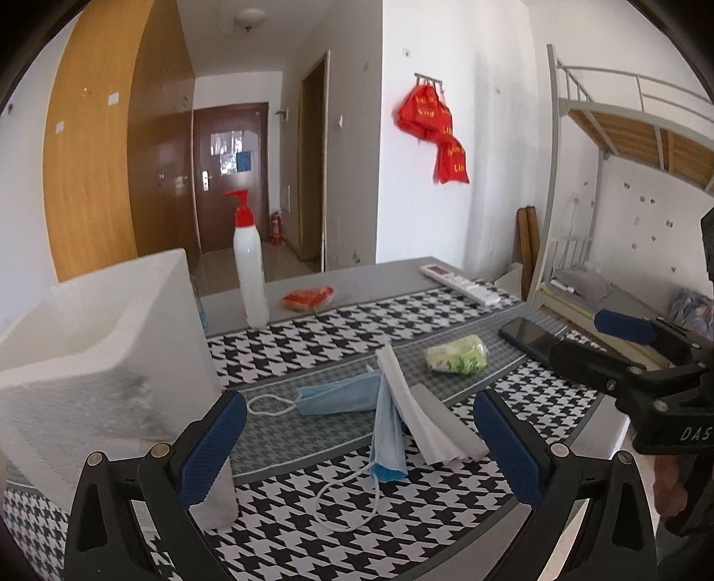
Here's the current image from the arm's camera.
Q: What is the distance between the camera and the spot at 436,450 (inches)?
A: Somewhere near 7.7in.
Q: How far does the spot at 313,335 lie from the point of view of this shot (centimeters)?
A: Somewhere near 37.3cm.
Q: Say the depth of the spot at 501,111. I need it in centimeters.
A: Around 138.4cm.
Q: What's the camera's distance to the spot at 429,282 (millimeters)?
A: Looks like 545mm.
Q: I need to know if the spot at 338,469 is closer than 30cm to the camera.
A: Yep.
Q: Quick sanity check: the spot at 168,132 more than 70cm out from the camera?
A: Yep.
